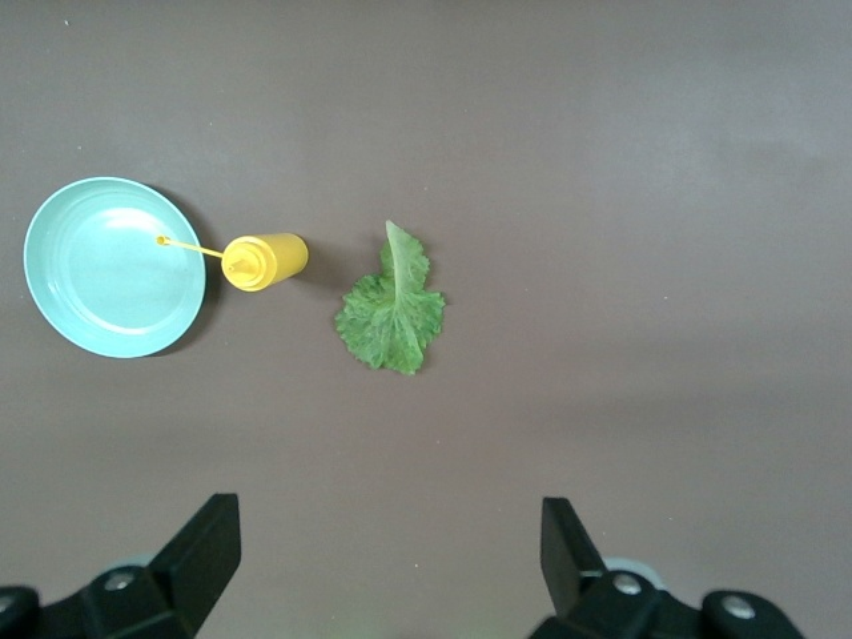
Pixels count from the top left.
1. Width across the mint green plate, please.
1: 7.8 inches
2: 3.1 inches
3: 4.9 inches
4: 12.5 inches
1: 7.8 inches
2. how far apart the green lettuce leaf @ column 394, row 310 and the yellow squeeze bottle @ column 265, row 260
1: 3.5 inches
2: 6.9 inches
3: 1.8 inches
2: 6.9 inches
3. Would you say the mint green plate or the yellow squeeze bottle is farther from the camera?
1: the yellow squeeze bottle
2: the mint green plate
2: the mint green plate
